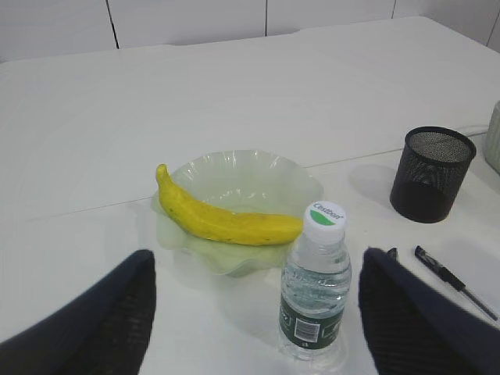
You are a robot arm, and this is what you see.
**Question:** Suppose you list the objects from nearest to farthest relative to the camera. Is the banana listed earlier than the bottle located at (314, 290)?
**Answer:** no

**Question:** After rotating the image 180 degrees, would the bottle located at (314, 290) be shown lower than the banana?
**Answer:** no

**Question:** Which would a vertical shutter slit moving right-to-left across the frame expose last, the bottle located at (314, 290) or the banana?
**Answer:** the banana

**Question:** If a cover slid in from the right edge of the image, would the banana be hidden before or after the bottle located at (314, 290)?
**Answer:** after

